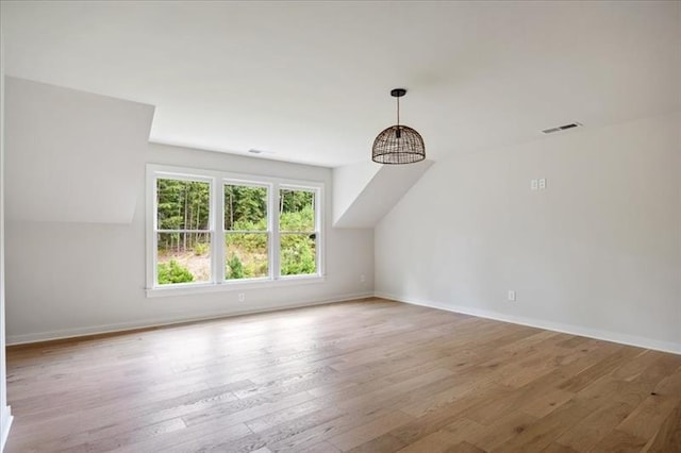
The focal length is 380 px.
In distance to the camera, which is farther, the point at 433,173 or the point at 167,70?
the point at 433,173

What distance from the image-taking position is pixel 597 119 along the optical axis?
4066 mm

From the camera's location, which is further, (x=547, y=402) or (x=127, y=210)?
(x=127, y=210)

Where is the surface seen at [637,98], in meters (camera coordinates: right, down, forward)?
(2.73, -1.18, 3.47)

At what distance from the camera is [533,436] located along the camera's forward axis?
2289 mm

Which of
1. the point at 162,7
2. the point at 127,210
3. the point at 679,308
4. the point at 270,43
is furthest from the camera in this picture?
the point at 127,210

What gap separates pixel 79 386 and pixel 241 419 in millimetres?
1558

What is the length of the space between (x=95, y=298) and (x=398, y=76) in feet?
14.3

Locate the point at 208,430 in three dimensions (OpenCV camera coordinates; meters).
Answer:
(-0.83, 1.28, 2.37)

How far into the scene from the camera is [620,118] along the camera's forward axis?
4035 millimetres

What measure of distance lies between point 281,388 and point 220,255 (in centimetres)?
300

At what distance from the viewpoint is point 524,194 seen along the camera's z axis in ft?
16.6

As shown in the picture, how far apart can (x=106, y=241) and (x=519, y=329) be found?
532cm

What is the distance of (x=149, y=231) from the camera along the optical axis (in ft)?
16.4

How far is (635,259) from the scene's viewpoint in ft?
13.5

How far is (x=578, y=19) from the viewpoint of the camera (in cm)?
221

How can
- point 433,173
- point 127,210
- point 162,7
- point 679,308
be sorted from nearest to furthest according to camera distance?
point 162,7, point 679,308, point 127,210, point 433,173

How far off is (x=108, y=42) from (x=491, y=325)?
499cm

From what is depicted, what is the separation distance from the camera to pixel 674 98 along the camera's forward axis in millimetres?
3465

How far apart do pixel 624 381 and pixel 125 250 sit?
5471mm

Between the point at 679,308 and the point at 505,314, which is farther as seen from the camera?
the point at 505,314

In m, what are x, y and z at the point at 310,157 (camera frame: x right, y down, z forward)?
(-0.48, -1.08, 5.96)

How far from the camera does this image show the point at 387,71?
2883 millimetres
